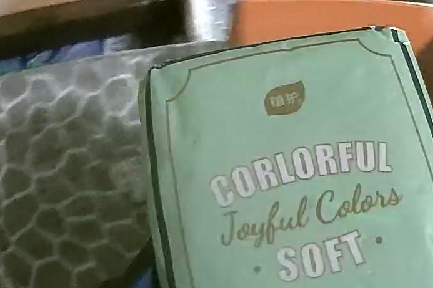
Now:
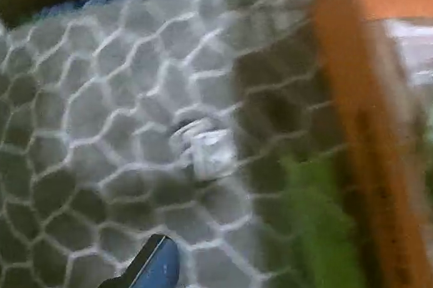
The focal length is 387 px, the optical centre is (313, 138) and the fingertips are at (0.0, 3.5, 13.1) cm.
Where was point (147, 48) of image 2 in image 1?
[94, 101]
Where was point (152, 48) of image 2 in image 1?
[98, 101]
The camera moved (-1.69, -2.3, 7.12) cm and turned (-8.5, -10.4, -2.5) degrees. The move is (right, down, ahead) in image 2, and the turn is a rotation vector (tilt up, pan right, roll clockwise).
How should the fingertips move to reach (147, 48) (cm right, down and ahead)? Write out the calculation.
Same point in image 1: (94, 101)
Lens distortion: too large to triangulate
Depth ≈ 24.5 cm
Right of the camera ≈ -11.4 cm
Down from the camera ≈ -6.2 cm
From the fingertips = (right, down, depth) - fingertips = (-11.4, -6.2, 24.5) - (0.0, 3.5, 13.1) = (-11.4, -9.7, 11.4) cm
Would the fingertips close on that exact spot? no
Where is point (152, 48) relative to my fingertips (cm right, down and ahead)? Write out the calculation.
Same point in image 1: (98, 101)
Lens distortion: too large to triangulate
Depth ≈ 24.6 cm
Right of the camera ≈ -11.1 cm
Down from the camera ≈ -6.2 cm
From the fingertips = (right, down, depth) - fingertips = (-11.1, -6.2, 24.6) - (0.0, 3.5, 13.1) = (-11.1, -9.7, 11.5) cm
Would the fingertips close on that exact spot? no
